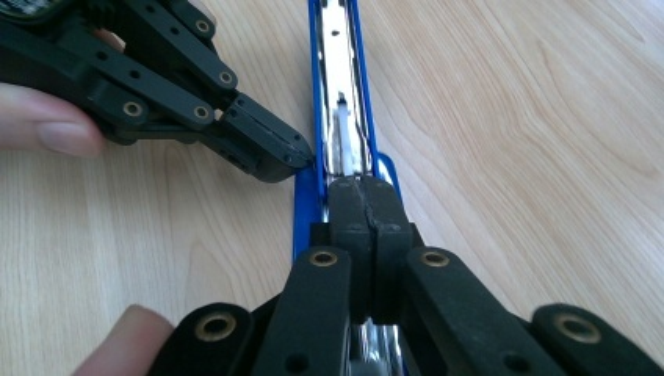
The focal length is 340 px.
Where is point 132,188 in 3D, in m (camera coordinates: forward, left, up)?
(0.172, 0.101, -0.001)

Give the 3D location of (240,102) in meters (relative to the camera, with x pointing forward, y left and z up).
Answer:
(0.132, 0.035, 0.033)

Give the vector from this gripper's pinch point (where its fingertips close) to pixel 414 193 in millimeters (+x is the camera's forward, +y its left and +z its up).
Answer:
(57, -32, 4)

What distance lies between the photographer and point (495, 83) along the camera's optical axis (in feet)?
0.64

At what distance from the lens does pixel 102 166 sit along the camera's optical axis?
178 millimetres

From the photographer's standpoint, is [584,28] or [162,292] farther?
[584,28]

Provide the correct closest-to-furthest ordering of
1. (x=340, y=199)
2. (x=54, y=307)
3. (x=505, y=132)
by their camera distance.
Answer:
(x=340, y=199), (x=54, y=307), (x=505, y=132)

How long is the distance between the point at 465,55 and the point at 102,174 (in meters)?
0.21

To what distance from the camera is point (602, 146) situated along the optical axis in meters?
0.18

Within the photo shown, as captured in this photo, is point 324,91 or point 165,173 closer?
point 324,91

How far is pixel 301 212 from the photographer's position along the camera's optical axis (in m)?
0.15

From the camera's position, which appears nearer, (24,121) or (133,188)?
(24,121)

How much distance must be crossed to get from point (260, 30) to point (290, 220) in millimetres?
128

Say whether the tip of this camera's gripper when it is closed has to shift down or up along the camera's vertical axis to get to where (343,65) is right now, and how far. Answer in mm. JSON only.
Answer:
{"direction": "up", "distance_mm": 62}

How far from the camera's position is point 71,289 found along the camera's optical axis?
0.503 feet

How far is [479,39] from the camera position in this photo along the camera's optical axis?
208mm

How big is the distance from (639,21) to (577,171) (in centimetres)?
12.4

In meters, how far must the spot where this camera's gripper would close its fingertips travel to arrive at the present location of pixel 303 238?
0.05

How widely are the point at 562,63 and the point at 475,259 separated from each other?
136 mm

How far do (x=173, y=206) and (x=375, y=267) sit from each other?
0.13 metres

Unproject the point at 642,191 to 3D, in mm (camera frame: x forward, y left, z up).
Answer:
(167, -154, -2)

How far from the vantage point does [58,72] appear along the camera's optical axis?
0.10 m

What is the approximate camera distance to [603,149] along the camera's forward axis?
17.7 cm

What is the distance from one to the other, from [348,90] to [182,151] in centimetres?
9.5

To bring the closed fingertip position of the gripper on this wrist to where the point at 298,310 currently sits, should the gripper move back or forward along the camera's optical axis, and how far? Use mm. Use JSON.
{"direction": "back", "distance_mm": 58}

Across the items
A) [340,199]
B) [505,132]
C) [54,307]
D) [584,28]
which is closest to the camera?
[340,199]

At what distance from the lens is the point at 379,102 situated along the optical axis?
7.52 inches
